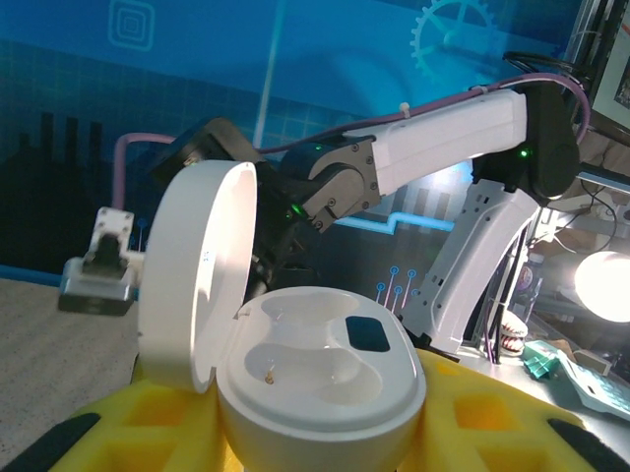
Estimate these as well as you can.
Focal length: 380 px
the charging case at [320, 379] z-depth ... 7.1 centimetres
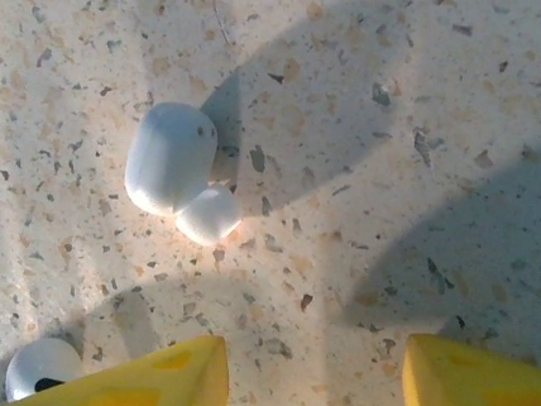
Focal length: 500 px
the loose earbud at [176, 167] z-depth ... 8.9 centimetres
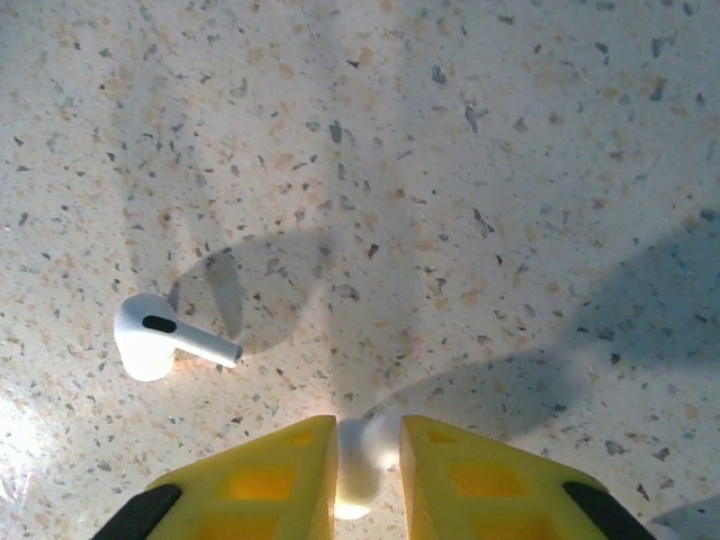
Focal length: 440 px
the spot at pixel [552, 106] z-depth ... 9.4 centimetres
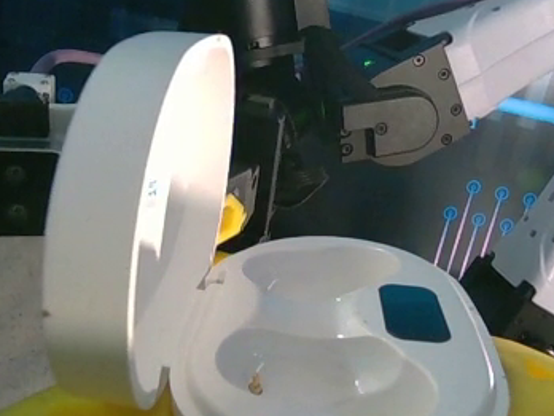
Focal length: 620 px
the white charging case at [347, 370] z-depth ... 7.3 centimetres
